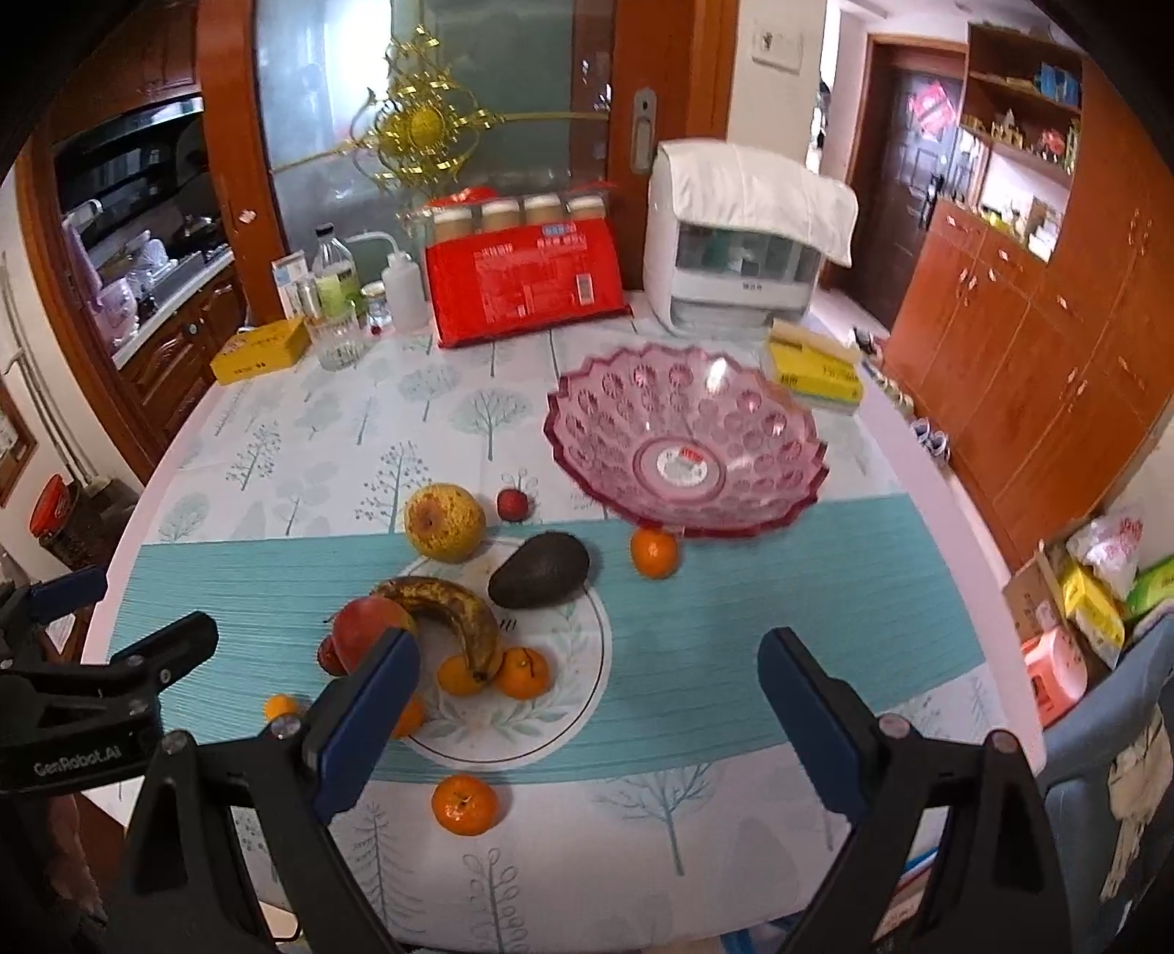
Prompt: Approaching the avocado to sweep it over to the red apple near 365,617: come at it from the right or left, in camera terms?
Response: right

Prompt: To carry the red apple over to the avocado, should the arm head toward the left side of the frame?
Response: no

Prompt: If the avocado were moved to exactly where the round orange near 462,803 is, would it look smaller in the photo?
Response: no

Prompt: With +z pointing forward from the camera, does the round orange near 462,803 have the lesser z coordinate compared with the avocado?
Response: yes

